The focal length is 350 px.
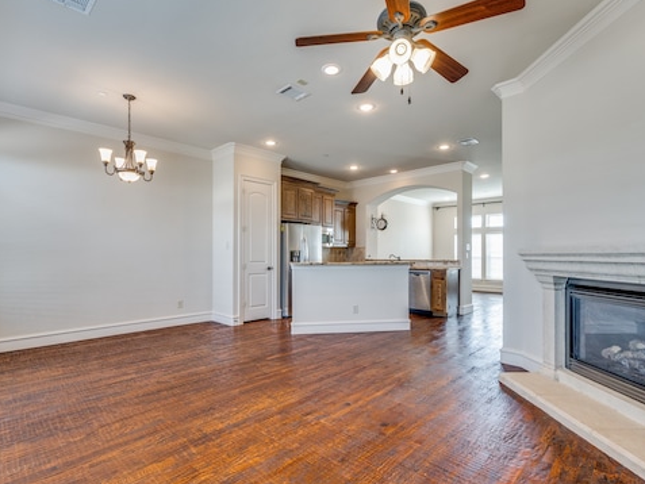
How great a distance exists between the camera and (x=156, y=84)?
143 inches

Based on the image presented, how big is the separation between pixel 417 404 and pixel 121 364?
299 cm

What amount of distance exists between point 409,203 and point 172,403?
30.7 feet

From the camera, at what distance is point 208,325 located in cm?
559

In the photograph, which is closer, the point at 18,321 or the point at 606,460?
the point at 606,460

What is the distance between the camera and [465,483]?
5.78 feet

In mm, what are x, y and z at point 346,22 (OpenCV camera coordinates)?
(177, -1599, 2669)

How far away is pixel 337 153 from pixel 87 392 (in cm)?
480

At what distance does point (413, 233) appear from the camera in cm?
1104

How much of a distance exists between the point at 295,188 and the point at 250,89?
3.16 metres

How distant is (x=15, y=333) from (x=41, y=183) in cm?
183

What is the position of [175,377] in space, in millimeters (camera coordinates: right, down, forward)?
(-1385, 1282, 3263)

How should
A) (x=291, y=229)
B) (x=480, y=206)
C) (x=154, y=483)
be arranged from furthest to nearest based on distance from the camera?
(x=480, y=206) → (x=291, y=229) → (x=154, y=483)

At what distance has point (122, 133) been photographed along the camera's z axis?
502 cm

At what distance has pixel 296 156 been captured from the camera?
6320 mm

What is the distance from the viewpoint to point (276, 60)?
317 cm

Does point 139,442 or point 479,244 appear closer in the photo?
point 139,442

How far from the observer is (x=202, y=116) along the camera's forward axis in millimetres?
4498

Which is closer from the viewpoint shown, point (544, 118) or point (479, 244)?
point (544, 118)

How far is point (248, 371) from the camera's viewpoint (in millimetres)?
3443

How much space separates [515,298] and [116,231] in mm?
5085

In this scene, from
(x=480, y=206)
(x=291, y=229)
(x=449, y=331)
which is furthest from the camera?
(x=480, y=206)

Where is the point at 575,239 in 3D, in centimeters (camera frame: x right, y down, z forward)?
(206, -1, 292)
